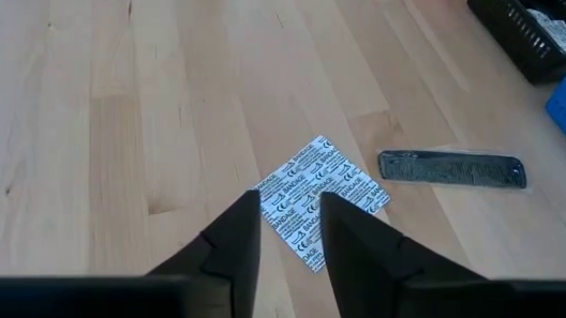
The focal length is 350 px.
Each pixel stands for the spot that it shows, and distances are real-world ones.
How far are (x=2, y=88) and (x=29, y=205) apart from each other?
0.447ft

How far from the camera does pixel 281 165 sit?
0.302 metres

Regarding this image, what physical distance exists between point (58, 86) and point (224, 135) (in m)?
0.174

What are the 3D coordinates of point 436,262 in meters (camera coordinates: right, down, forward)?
(0.029, 0.019, 0.067)

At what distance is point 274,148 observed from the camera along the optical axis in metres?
0.310

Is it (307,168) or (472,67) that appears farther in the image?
(472,67)

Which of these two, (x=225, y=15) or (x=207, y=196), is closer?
(x=207, y=196)

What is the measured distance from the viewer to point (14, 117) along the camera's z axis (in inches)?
11.92

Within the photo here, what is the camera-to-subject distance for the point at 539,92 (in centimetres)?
36.6

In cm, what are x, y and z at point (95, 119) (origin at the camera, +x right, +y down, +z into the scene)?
(-17.3, -3.7, 30.9)

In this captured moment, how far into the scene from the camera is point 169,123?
0.313 meters

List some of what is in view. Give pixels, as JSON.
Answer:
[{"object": "clear packet", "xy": [303, 191]}]

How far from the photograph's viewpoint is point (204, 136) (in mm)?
310

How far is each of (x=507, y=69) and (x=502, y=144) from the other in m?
0.100

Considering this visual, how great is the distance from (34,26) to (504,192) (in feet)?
1.626

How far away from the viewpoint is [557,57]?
12.95 inches

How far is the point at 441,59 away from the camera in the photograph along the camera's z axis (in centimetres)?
37.8

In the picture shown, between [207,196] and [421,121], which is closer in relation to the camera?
[207,196]
